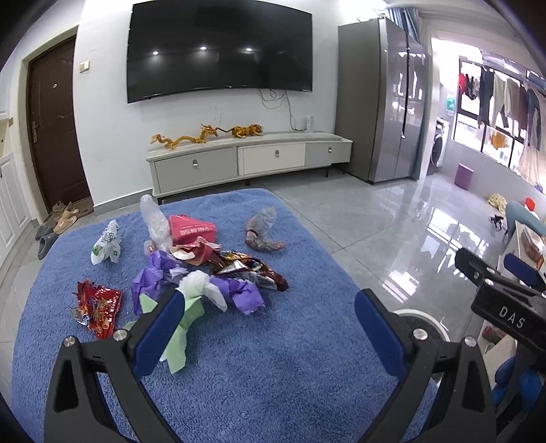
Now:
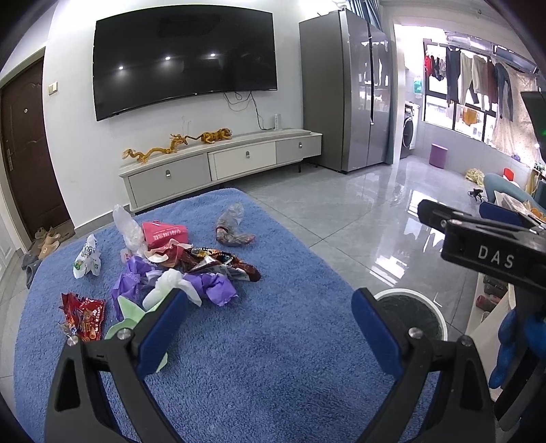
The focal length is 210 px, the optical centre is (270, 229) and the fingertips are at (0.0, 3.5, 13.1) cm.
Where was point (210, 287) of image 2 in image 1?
[237, 293]
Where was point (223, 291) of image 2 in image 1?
[251, 299]
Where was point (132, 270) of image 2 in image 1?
[156, 265]
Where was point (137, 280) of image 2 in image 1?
[159, 276]
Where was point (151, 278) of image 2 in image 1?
[175, 275]
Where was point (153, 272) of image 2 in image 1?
[177, 269]
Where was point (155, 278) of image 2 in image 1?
[179, 276]
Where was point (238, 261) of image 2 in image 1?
[267, 269]
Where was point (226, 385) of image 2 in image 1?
[242, 393]
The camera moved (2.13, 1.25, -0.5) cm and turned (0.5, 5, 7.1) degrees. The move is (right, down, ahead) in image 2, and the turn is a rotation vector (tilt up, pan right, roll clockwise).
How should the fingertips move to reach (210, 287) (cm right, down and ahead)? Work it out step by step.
Match in image 1: (237, 293)
Lens distortion: too large to triangulate
Depth by eye ≈ 22.6 cm
Right of the camera ≈ -6.8 cm
Down from the camera ≈ 6.6 cm
Offset = (right, down, depth) − fingertips = (-6.8, 6.6, 22.6) − (0.0, 3.5, 13.1) = (-6.8, 3.1, 9.5) cm
Is that point where the fingertips would close? no
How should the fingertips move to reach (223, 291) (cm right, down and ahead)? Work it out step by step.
Match in image 1: (251, 299)
Lens distortion: too large to triangulate
Depth by eye ≈ 21.5 cm
Right of the camera ≈ -5.0 cm
Down from the camera ≈ 6.7 cm
Offset = (right, down, depth) − fingertips = (-5.0, 6.7, 21.5) − (0.0, 3.5, 13.1) = (-5.0, 3.2, 8.4) cm
Is that point where the fingertips would close? no
